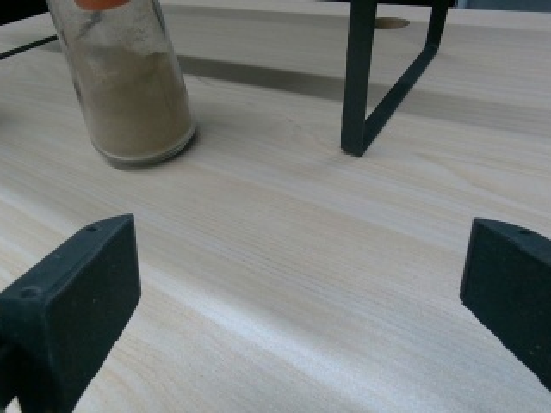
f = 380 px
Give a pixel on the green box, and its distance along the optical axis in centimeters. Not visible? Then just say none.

none

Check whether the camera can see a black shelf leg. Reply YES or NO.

YES

